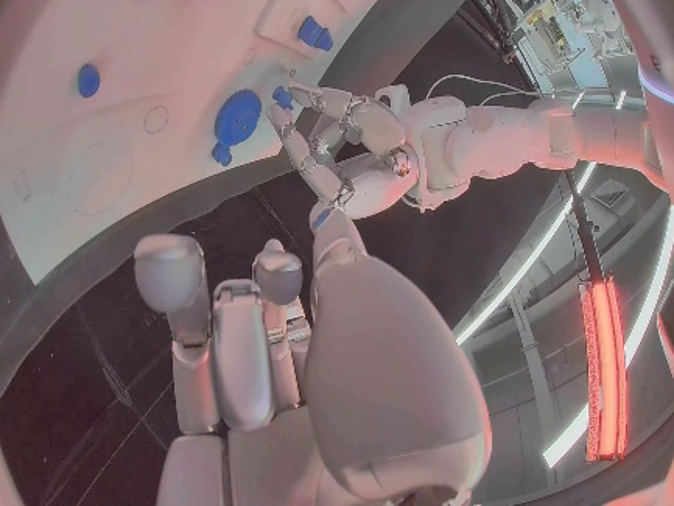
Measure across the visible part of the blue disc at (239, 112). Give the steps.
Real size ≈ 5.9 cm
Opposite edges: (224, 145), (251, 90)
Size in the image = √((251 - 224)² + (145 - 90)²) = 61 px
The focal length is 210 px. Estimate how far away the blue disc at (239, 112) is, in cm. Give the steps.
Distance = focal length · real size / size in the image = 210 · 5.9 / 61 = 20.3 cm
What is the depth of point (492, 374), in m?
2.060
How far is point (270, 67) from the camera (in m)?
0.189
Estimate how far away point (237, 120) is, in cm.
19.5
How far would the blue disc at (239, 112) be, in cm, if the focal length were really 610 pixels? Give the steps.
Distance = focal length · real size / size in the image = 610 · 5.9 / 61 = 59.0 cm
